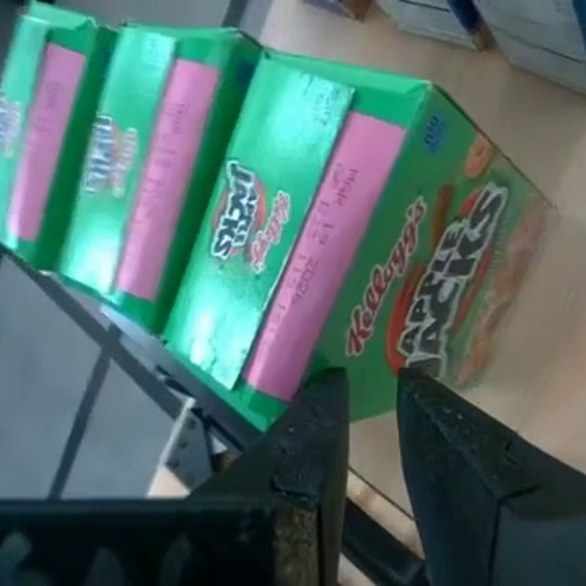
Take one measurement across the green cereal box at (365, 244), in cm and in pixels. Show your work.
Real span ~ 5.6 cm
Edges: (323, 367), (423, 80)
Span in the image = sqrt((423 - 323)**2 + (367 - 80)**2) = 304 px
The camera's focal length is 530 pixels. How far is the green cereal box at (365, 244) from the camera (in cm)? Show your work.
Depth = focal length * real span / span in the image = 530 * 5.6 / 304 = 9.8 cm
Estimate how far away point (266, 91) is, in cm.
10.6
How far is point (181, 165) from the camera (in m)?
0.119
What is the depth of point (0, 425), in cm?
218.2
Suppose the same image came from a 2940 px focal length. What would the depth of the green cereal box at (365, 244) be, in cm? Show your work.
Depth = focal length * real span / span in the image = 2940 * 5.6 / 304 = 54.2 cm
